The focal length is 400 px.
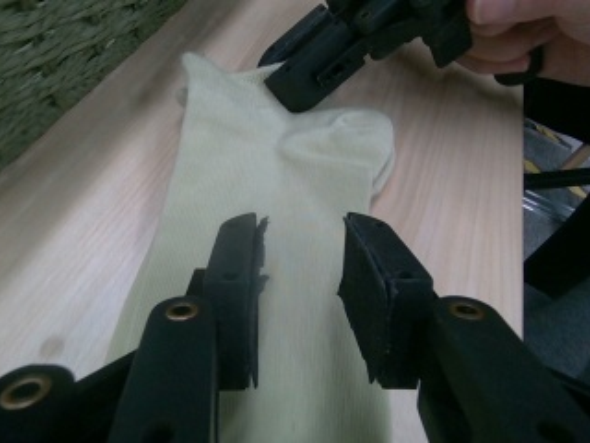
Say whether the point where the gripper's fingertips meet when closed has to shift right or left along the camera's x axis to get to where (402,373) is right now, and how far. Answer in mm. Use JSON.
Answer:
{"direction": "right", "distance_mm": 20}

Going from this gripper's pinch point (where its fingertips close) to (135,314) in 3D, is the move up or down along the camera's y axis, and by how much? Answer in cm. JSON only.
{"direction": "down", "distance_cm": 2.1}

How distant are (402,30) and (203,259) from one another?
0.121 metres

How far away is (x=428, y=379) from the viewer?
7.5 cm

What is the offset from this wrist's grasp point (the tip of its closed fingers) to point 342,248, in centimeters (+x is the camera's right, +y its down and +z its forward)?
(1.6, 0.2, 3.4)

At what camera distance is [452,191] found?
0.649 ft

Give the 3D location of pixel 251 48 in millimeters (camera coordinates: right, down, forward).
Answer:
(-23, -89, 205)

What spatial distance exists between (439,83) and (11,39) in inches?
8.55

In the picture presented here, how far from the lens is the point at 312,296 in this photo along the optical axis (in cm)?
12.6

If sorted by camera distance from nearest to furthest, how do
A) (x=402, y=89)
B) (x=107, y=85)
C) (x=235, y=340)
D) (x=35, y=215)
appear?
(x=235, y=340), (x=35, y=215), (x=107, y=85), (x=402, y=89)

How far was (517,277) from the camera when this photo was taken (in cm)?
18.2

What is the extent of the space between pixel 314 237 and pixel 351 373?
5.2cm

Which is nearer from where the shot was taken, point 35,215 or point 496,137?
point 35,215

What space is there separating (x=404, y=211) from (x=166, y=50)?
13.3cm

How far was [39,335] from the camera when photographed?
4.28 inches

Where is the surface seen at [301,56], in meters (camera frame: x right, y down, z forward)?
(0.002, -0.069, 0.168)

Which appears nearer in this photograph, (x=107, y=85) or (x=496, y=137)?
(x=107, y=85)

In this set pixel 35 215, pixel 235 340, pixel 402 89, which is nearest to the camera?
pixel 235 340

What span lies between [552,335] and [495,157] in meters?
0.102

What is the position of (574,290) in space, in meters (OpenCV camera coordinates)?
(0.174, 0.043, 0.262)

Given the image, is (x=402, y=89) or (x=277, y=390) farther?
(x=402, y=89)

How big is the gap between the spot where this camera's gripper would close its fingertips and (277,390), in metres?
0.043

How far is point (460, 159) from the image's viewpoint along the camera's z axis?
0.697ft

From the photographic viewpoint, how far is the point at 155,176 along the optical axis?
14.8 centimetres

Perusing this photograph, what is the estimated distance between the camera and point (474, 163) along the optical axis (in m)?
0.215

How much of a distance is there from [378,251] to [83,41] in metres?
0.132

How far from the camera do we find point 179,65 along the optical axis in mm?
182
